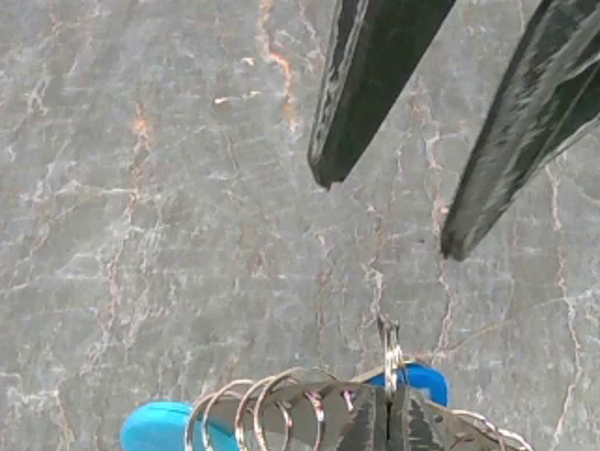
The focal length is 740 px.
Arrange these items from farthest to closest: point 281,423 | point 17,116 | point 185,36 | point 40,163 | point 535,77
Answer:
point 185,36
point 17,116
point 40,163
point 281,423
point 535,77

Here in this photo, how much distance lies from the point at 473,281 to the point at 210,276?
15.0 centimetres

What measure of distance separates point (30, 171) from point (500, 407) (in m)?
0.334

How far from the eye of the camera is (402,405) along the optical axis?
13.2cm

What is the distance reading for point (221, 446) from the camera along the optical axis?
0.174 metres

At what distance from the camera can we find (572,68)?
131mm

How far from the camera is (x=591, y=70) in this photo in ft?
0.489

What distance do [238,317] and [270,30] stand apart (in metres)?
0.267

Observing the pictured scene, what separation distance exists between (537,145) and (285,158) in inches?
13.78

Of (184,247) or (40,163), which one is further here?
(40,163)

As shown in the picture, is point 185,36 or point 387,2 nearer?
point 387,2

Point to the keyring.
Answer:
(268, 423)

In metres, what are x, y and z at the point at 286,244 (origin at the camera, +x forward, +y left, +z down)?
(0.438, 0.007, 0.012)

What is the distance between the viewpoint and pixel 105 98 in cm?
54.9

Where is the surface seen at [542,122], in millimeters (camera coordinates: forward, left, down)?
(138, -46, -20)

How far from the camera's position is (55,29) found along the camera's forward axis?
24.18 inches

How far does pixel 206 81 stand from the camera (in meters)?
0.551

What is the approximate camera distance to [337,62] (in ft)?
0.482
